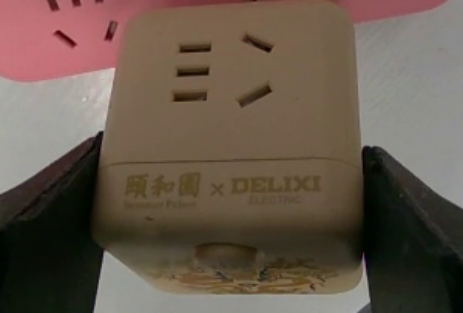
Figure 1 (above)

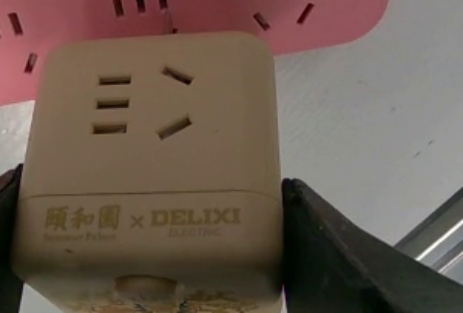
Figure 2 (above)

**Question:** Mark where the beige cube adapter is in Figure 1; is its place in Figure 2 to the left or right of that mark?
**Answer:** left

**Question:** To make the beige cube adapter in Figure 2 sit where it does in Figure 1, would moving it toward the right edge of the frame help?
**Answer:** yes

